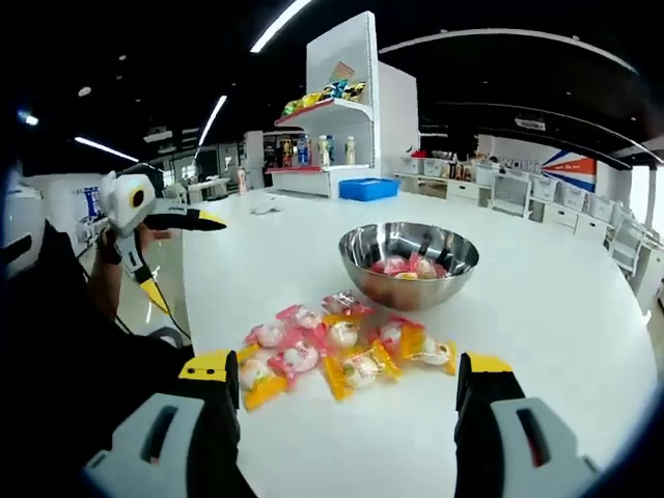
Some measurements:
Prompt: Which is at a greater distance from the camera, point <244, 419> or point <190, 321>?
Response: point <190, 321>

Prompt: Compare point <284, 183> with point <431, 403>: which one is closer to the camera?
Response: point <431, 403>

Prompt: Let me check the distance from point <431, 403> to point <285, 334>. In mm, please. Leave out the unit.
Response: 180

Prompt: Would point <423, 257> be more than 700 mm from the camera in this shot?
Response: No.

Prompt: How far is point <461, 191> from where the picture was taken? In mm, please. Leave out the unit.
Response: 2106

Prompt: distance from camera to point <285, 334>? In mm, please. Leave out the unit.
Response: 243

